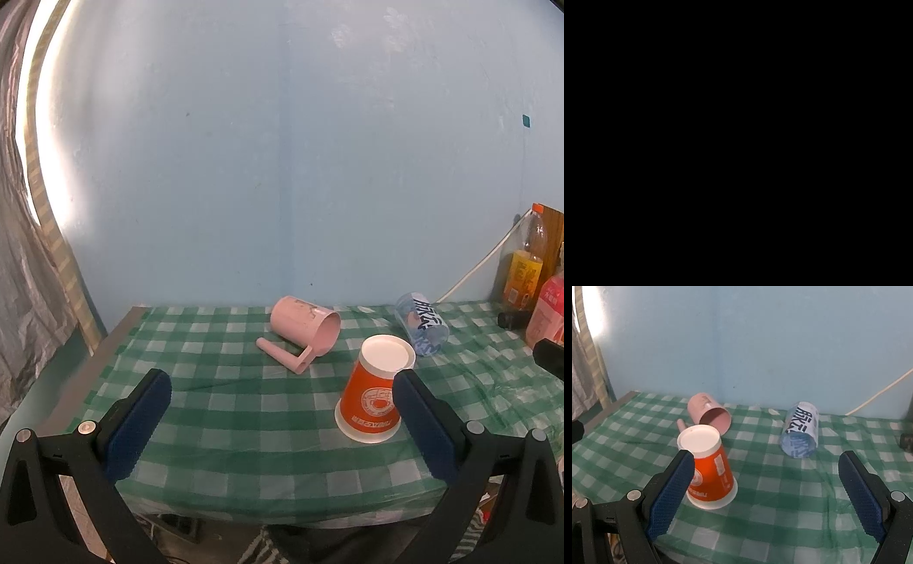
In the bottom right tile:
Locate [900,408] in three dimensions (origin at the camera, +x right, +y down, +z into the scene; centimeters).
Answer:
(40.7, -3.1, 41.9)

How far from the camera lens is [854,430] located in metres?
0.428

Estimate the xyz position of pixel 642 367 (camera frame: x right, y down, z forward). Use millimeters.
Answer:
(-333, -175, 603)

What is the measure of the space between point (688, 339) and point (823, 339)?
0.342 m

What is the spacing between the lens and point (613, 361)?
636 millimetres

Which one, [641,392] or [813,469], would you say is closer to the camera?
[813,469]

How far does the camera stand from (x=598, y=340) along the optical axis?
60.9cm

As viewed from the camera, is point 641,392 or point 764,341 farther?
point 641,392

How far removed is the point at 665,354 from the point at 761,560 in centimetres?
55.1

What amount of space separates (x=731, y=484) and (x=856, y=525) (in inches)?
7.85

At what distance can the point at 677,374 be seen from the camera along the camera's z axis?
1.880ft

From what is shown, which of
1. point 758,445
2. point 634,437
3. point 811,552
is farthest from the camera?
point 634,437

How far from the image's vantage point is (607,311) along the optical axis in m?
0.528

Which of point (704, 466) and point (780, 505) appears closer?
point (704, 466)

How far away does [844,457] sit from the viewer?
0.327ft

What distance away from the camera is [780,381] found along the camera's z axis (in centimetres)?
48.7

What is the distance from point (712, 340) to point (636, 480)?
0.363 metres

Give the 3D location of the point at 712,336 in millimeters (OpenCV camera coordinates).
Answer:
(-79, -216, 475)

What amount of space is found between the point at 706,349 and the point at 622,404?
34.2cm

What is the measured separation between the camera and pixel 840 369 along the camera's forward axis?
423 mm

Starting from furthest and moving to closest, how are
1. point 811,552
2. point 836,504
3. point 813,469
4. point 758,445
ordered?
point 758,445 > point 813,469 > point 836,504 > point 811,552

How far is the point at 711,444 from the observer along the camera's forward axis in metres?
0.265

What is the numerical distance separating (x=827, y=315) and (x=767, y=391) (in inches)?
9.40
